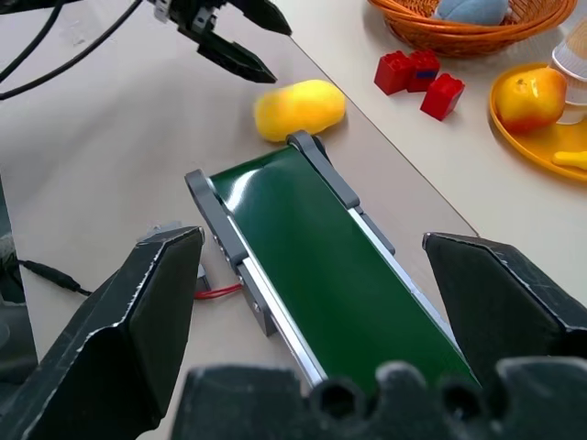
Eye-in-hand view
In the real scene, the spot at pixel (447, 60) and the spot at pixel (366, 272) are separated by 38.9 cm, point to point.
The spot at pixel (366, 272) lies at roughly 25.3 cm from the camera.
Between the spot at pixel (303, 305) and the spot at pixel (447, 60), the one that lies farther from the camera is the spot at pixel (447, 60).
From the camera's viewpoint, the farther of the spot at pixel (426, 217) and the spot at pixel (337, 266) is the spot at pixel (426, 217).
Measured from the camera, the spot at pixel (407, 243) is 34.4 cm away.
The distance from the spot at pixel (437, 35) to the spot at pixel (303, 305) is 37.2 cm.
